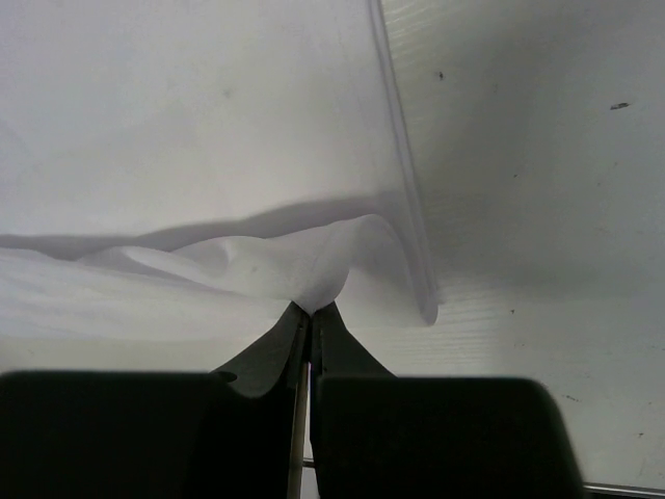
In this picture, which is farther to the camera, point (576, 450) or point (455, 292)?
point (576, 450)

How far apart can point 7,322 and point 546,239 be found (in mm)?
386

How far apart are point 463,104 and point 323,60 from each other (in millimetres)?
45

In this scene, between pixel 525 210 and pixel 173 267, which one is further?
pixel 173 267

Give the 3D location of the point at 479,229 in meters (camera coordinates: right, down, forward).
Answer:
(0.056, -0.010, 0.156)

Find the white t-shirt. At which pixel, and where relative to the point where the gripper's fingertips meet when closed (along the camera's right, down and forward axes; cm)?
(208,135), offset (-4.1, -6.2, 0.4)

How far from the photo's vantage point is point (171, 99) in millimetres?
146

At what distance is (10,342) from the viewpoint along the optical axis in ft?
1.183

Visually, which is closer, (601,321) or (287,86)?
(287,86)

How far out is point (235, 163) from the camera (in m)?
0.161

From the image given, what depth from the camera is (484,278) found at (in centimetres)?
17.5

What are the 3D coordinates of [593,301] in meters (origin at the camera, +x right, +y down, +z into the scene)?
(0.110, 0.019, 0.170)

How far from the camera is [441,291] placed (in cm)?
18.7

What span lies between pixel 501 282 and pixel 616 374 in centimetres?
8.9

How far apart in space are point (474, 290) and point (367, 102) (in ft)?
0.319

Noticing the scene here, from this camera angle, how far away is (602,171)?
129 millimetres

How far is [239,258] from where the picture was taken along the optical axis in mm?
191

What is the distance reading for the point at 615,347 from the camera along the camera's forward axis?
18.7 centimetres
